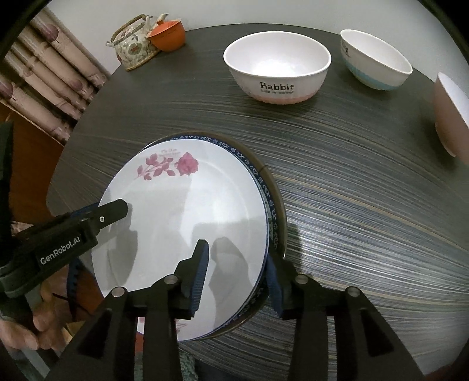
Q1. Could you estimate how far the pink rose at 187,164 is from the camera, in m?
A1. Close to 0.14 meters.

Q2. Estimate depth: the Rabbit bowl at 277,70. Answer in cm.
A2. 19 centimeters, roughly.

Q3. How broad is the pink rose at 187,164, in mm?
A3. 17 millimeters wide.

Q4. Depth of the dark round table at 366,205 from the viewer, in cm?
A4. The depth is 14 centimeters.

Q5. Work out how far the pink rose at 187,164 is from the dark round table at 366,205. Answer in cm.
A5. It comes to 16 centimeters.

